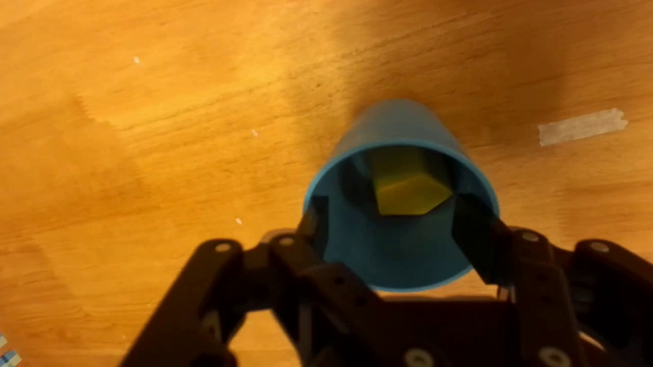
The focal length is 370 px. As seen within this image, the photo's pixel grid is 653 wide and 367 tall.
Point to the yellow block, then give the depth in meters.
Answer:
(409, 189), 0.195 meters

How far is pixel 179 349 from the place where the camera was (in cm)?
7.7

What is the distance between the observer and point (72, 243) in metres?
0.356

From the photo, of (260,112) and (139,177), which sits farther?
(139,177)

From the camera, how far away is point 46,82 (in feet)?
0.942

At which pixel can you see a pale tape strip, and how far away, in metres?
(583, 127), 0.213 metres

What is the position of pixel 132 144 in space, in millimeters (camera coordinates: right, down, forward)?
(-153, -32, 293)

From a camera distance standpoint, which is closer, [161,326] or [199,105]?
[161,326]

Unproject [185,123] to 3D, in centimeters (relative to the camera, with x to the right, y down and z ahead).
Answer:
(-10.4, -4.5, 27.4)

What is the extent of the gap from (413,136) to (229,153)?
0.561 ft

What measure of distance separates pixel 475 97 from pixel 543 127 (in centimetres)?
4.2

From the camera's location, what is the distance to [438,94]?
225mm

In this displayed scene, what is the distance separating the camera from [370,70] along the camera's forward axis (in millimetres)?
229

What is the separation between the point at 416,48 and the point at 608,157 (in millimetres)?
127

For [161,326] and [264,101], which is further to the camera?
[264,101]

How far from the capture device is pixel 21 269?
39.1 cm

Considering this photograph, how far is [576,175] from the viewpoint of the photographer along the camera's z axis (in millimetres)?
224

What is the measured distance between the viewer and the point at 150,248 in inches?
13.20

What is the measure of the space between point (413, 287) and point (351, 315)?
9.1cm
